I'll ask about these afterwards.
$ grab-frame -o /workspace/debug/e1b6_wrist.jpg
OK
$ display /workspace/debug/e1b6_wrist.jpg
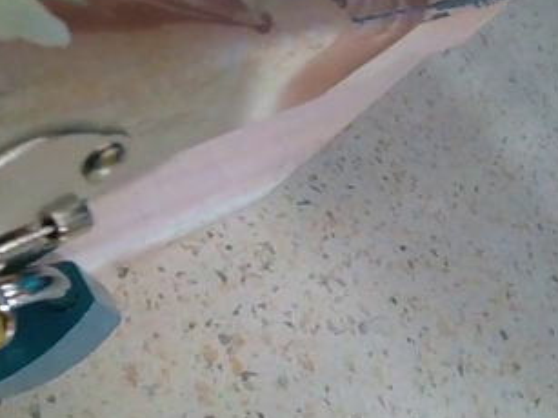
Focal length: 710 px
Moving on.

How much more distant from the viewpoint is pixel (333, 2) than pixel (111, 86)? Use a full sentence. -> The depth offset of pixel (333, 2) relative to pixel (111, 86) is 2.6 centimetres.
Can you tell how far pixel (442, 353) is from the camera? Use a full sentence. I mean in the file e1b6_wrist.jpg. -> By my estimate, pixel (442, 353) is 20.8 centimetres from the camera.
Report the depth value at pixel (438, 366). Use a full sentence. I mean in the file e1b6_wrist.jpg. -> The distance between the lens and pixel (438, 366) is 20.4 centimetres.
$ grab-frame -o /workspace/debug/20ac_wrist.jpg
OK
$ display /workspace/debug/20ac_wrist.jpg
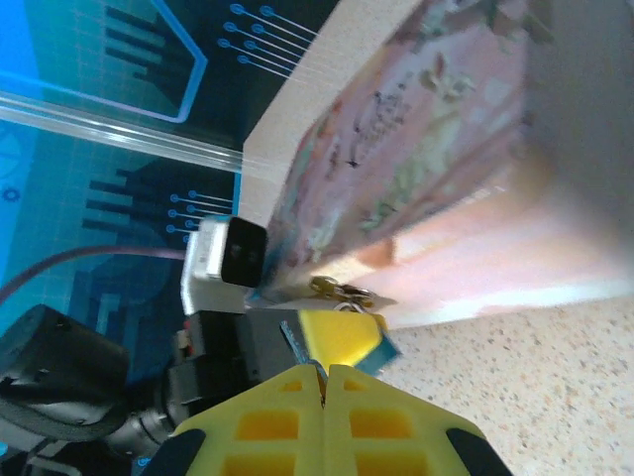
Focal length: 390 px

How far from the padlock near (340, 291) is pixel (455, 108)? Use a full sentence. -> A straight line from pixel (455, 108) to the padlock near (340, 291) would be 10.4 centimetres long.
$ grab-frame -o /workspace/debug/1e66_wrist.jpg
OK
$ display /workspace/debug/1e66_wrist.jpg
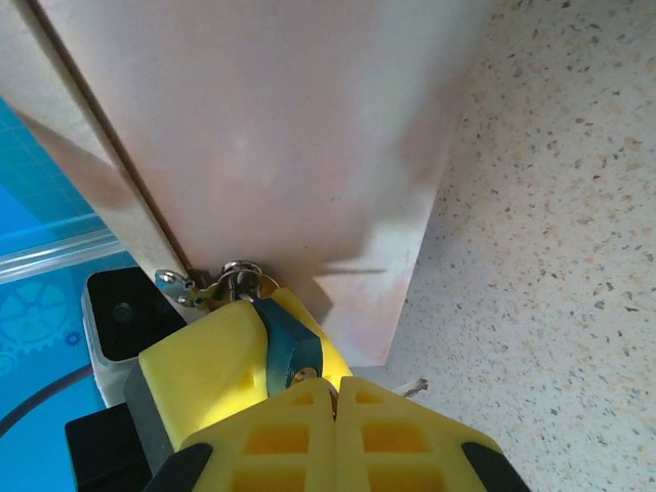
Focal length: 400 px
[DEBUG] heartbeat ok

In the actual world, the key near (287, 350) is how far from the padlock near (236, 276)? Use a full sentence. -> A string stretched from the key near (287, 350) to the padlock near (236, 276) would measure 3.0 centimetres.
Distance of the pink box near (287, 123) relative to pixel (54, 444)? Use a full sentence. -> The pink box near (287, 123) lies at a distance from pixel (54, 444) of about 86.1 centimetres.
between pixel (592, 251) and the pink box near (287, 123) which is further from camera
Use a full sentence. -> Measured from the camera, the farther of pixel (592, 251) and the pink box near (287, 123) is pixel (592, 251).
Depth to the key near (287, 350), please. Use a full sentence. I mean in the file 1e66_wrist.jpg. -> The distance between the lens and the key near (287, 350) is 9.7 centimetres.
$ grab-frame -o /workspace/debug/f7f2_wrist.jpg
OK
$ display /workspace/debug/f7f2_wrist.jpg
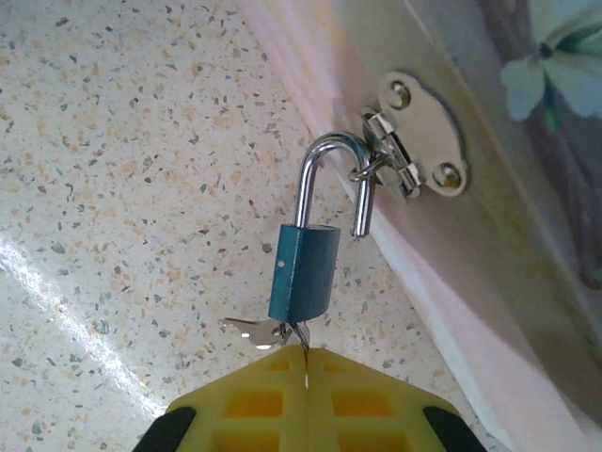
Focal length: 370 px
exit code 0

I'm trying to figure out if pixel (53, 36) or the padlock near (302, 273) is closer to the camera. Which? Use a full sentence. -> Depth-wise, of pixel (53, 36) and the padlock near (302, 273), the nearer is the padlock near (302, 273).
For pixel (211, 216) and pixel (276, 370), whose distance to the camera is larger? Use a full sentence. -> Checking pixel (211, 216) against pixel (276, 370), the farther from the camera turns out to be pixel (211, 216).
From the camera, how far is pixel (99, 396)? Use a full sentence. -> Pixel (99, 396) has a depth from the camera of 12.5 centimetres.
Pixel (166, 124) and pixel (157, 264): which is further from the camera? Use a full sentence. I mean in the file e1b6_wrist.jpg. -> Between pixel (166, 124) and pixel (157, 264), the more distant from the lens is pixel (157, 264).
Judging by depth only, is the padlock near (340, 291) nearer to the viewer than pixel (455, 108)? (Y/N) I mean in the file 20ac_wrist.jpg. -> N.
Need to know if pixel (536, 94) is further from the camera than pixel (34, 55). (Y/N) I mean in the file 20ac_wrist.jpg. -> N.
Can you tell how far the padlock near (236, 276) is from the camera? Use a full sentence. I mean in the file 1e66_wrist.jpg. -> Relative to the camera, the padlock near (236, 276) sits at a depth of 11.5 centimetres.
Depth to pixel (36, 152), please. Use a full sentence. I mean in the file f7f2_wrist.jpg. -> In camera coordinates, pixel (36, 152) has a depth of 12.3 centimetres.
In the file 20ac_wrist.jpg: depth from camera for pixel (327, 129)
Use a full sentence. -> The estimated depth of pixel (327, 129) from the camera is 30.3 centimetres.
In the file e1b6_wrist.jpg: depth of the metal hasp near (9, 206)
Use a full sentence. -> Looking through the camera, the metal hasp near (9, 206) is about 6.8 centimetres away.
